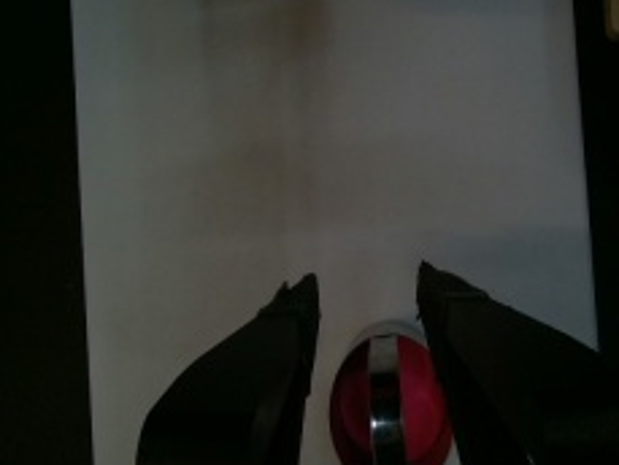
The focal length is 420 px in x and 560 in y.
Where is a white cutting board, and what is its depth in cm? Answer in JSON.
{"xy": [352, 93], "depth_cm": 22.2}
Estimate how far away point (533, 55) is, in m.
0.21
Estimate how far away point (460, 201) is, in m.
0.21
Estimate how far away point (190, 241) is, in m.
0.23
